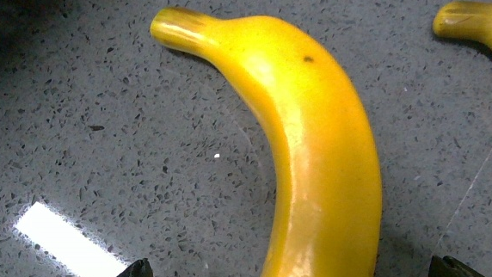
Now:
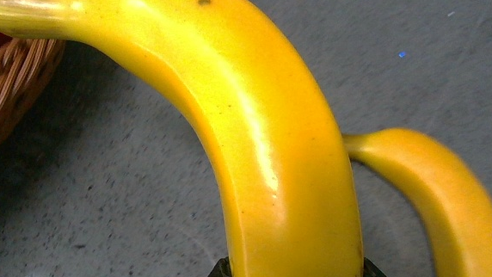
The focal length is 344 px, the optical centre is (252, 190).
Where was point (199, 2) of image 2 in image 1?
moved
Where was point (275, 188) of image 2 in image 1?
moved
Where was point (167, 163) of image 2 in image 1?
hidden
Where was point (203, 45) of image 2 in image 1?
moved
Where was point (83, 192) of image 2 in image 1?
[100, 54]
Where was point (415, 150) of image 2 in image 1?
out of view
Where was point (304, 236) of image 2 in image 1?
moved
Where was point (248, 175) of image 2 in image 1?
moved
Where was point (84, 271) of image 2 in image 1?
[103, 160]
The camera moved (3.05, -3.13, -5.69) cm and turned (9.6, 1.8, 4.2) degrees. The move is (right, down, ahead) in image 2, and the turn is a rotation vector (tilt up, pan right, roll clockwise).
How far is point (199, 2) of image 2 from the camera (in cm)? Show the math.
In image 1: it moved, so can't triangulate
Depth ≈ 8.8 cm
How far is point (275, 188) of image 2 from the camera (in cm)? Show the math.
In image 1: it moved, so can't triangulate
Depth ≈ 8.0 cm
